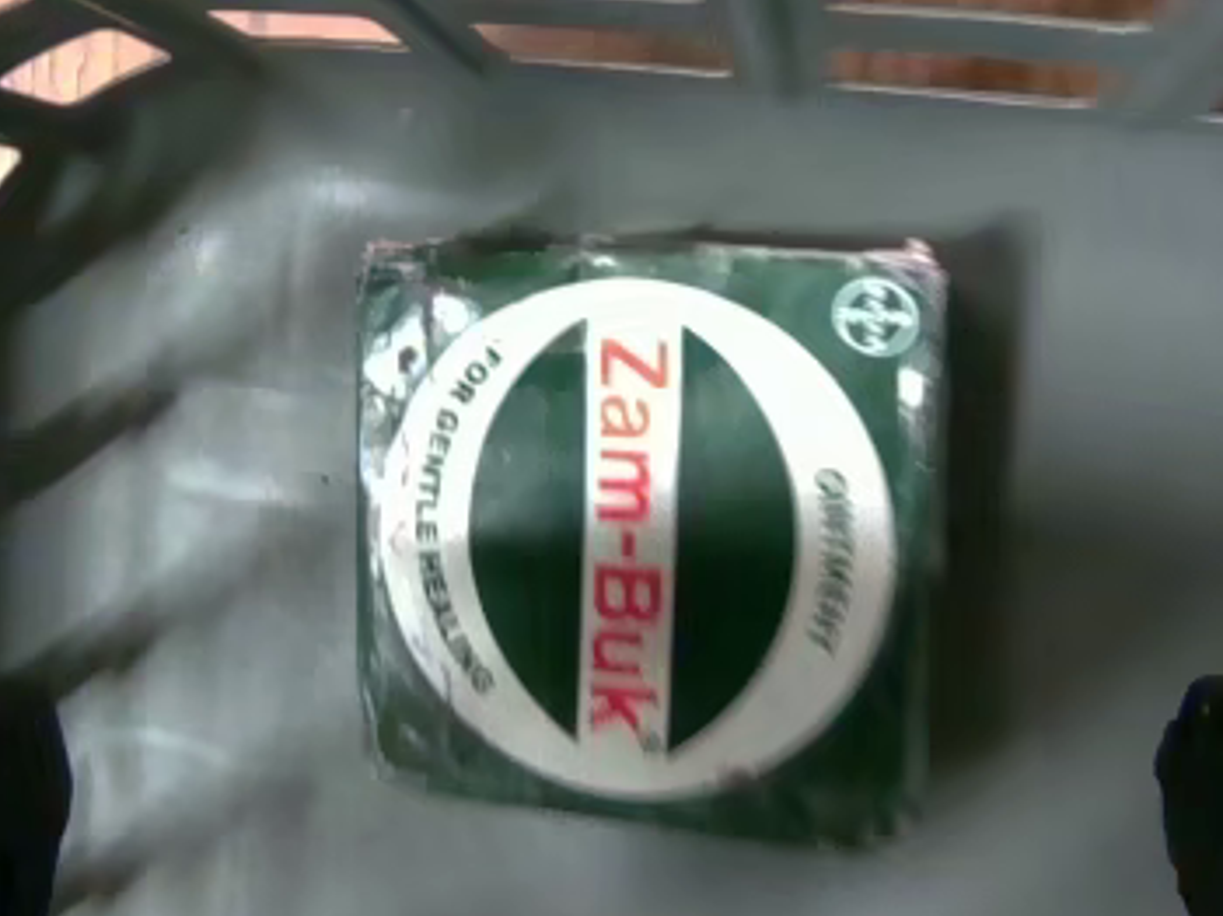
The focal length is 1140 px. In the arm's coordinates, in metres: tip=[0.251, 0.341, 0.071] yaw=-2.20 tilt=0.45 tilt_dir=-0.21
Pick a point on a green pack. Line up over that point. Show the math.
Green pack: at (651, 410)
Spot straight below the gripper: (651, 636)
Error right in the image ≈ 0.000 m
Error up in the image ≈ 0.026 m
Image right, in the arm's axes = (cos(yaw), sin(yaw)) = (cos(-2.20), sin(-2.20)) = (-0.589, -0.808)
Image up, in the arm's axes = (-sin(yaw), cos(yaw)) = (0.808, -0.589)
Move = error right · image right + error up · image up = 0.000 · (-0.589, -0.808) + 0.026 · (0.808, -0.589) = (0.021, -0.015) m
New position = tip + move = (0.251, 0.341) + (0.021, -0.015) = (0.272, 0.326) m
Length of the move = √(0.021² + (-0.015)²) = 0.026 m
Lined up to begin with (within 0.02 m)? 0.026 ≥ 0.02, so no
